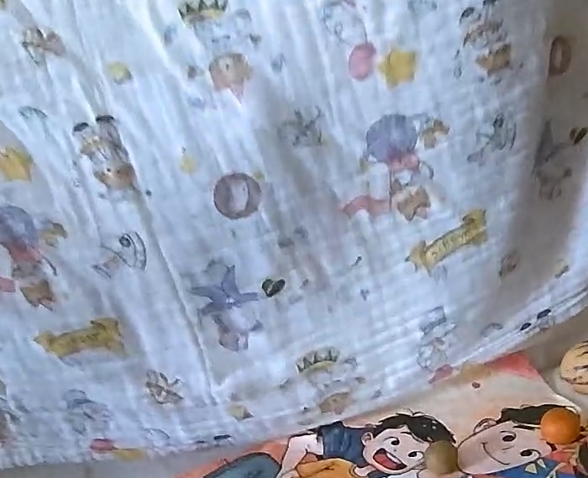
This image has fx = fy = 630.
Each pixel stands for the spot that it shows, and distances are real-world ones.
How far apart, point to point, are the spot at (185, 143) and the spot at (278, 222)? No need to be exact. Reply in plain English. They're about 9 cm apart.
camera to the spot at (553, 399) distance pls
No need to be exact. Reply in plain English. The camera is 53 cm from the spot at (553, 399).
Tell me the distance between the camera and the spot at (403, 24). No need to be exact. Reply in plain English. It's about 46 cm away.
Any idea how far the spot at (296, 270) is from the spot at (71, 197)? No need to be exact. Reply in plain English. It comes to 19 cm.
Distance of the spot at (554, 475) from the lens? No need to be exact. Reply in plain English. Around 43 cm.
